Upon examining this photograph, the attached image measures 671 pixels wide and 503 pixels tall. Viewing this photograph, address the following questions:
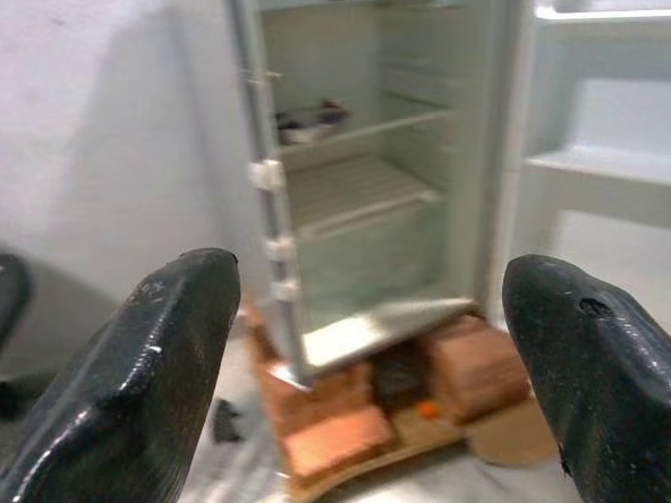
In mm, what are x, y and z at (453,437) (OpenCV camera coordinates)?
(239, 376, 919)

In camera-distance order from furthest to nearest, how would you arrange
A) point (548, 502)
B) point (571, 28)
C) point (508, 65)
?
point (548, 502) > point (508, 65) > point (571, 28)

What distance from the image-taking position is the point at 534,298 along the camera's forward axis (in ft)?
0.290

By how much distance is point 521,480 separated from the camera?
2.903 feet

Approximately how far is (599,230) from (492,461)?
0.493 m

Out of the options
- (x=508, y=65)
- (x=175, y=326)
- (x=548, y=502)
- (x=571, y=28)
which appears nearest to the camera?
(x=175, y=326)

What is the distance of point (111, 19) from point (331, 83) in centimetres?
44.2

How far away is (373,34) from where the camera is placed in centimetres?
93.8

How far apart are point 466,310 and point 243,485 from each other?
58.5 centimetres

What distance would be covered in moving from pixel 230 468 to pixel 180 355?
1010 mm

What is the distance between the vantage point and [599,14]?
1.795ft

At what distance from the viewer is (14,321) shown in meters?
0.838

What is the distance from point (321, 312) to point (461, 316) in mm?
315

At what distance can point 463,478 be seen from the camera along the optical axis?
898 millimetres

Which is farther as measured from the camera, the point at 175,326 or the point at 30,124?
the point at 30,124

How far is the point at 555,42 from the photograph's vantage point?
23.36 inches

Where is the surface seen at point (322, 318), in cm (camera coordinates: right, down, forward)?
(-2.6, 13.7, 93.1)

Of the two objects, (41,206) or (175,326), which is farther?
(41,206)

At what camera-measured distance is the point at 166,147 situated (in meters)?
1.005

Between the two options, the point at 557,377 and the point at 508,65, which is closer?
the point at 557,377

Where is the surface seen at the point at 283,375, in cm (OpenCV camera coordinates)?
(-9.9, 24.0, 89.1)

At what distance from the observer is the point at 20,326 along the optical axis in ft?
3.514

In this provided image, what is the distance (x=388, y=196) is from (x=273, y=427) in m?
0.544
